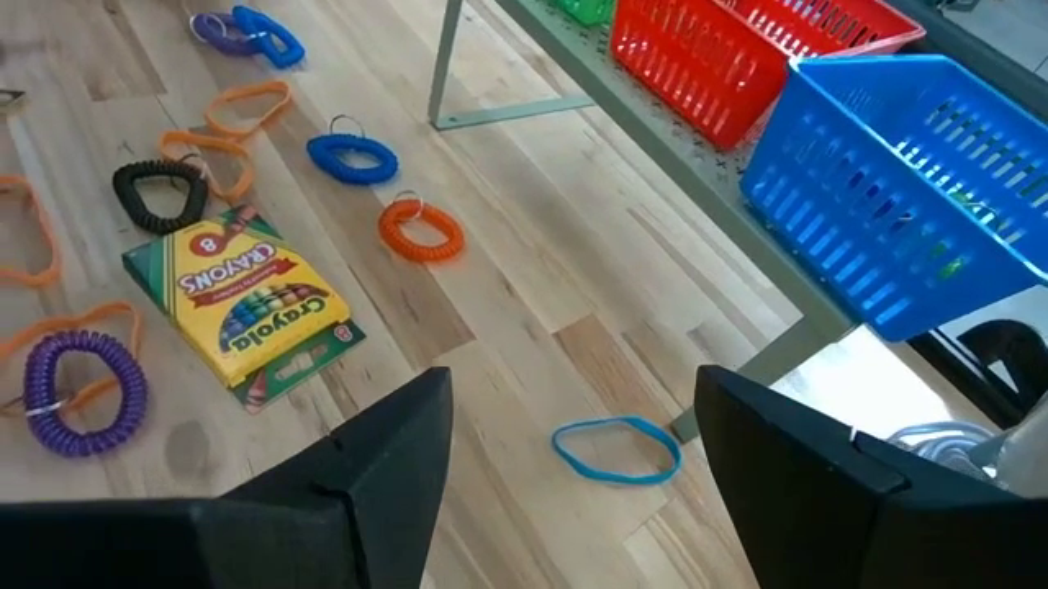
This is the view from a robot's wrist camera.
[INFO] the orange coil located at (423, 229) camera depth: 14 inches
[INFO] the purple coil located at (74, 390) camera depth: 9 inches
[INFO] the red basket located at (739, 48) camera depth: 9 inches
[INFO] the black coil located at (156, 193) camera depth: 13 inches
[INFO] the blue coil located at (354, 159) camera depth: 15 inches
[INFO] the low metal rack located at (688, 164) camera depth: 10 inches
